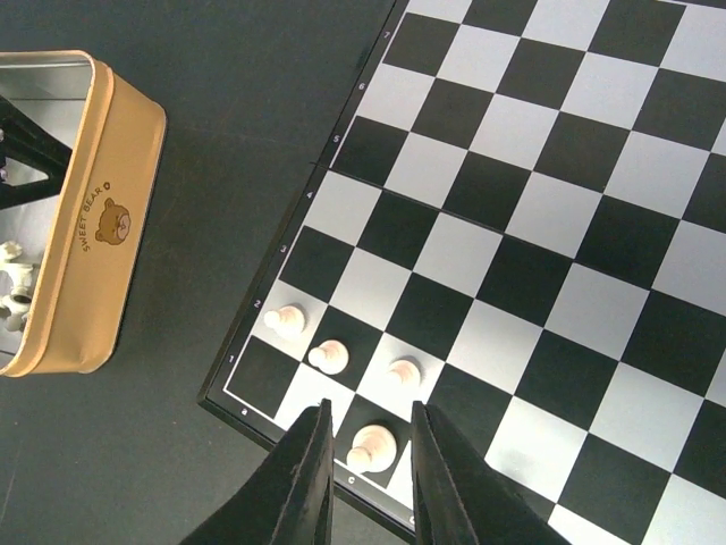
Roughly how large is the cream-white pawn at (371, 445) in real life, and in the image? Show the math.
Real size ≈ 1.9 cm
Endpoints: (371, 425), (371, 471)
Size in pixels = 471 - 425 = 46 px
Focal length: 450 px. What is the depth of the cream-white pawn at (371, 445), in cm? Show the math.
Depth = focal length · real size / size in pixels = 450 · 1.9 / 46 = 18.6 cm
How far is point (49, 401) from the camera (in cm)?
27.9
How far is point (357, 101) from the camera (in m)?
0.236
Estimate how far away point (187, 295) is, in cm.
26.3
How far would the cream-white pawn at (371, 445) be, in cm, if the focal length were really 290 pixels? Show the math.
Depth = focal length · real size / size in pixels = 290 · 1.9 / 46 = 12.0 cm
